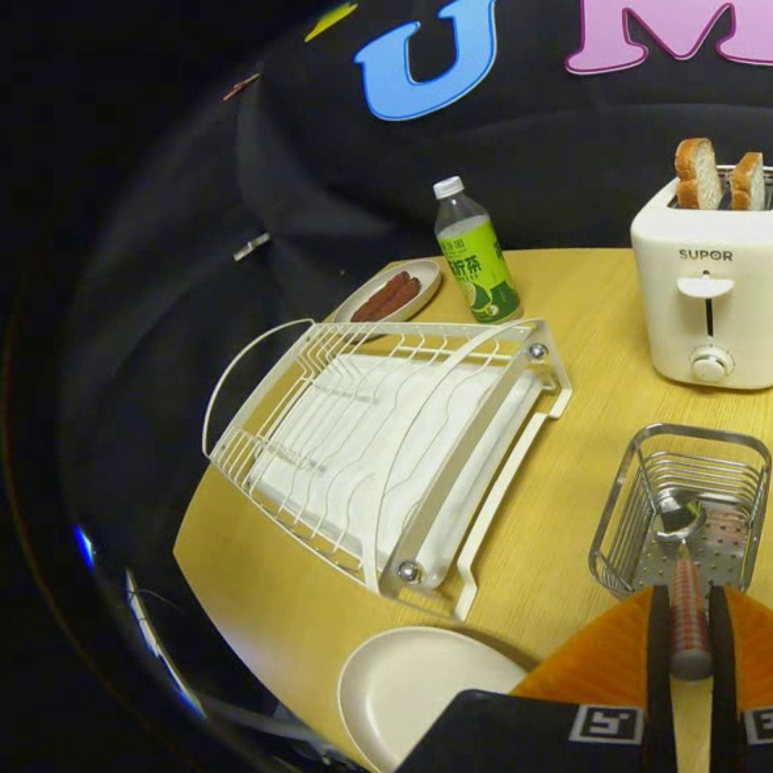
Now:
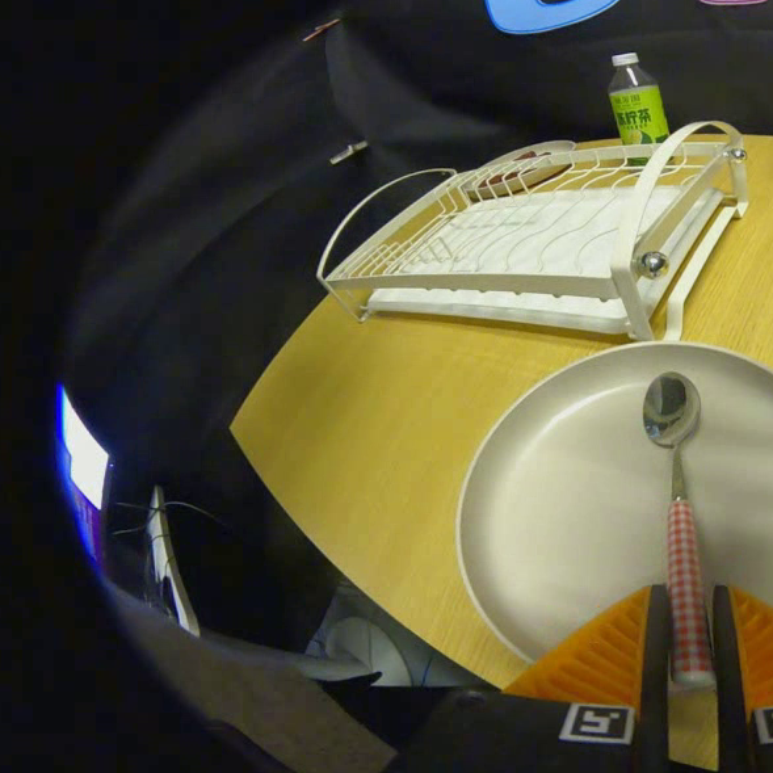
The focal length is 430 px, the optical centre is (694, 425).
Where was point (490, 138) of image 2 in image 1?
[378, 236]
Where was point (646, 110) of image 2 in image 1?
[474, 257]
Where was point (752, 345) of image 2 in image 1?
[535, 611]
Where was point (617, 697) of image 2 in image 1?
on the gripper
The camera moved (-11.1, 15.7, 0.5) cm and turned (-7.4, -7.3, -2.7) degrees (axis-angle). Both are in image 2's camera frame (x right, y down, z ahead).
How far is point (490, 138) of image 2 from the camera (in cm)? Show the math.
Same point in image 1: (378, 236)
Lens distortion: too large to triangulate
Depth by eye ≈ 64.7 cm
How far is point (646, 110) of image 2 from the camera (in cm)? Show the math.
Same point in image 1: (474, 257)
Lens distortion: too large to triangulate
Depth by eye ≈ 35.2 cm
